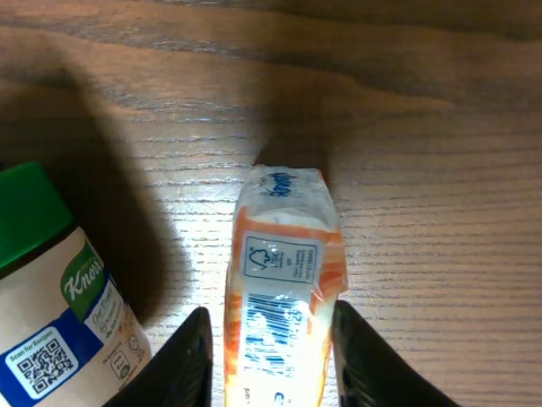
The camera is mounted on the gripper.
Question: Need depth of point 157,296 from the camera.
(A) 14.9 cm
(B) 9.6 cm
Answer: A

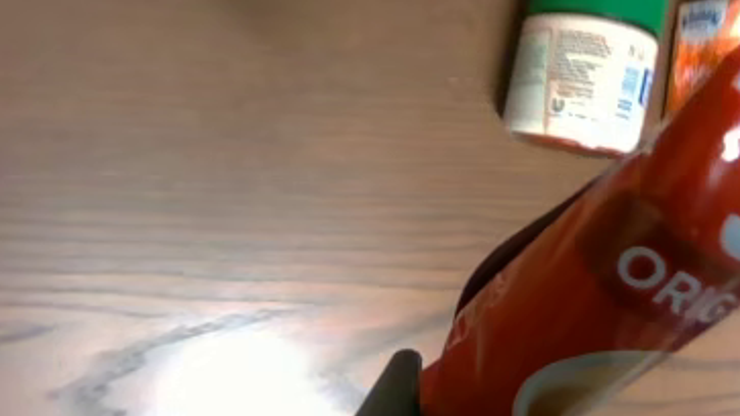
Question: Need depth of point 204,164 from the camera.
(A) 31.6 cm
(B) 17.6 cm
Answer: A

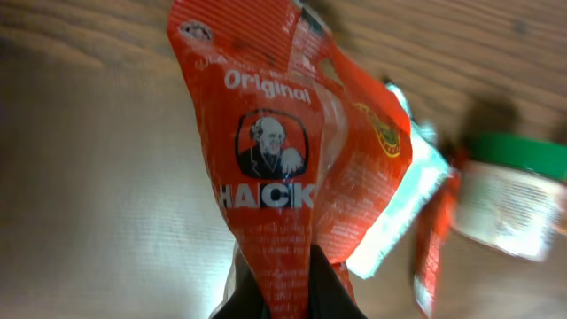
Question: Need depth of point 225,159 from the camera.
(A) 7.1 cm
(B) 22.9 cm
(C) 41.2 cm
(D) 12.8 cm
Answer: A

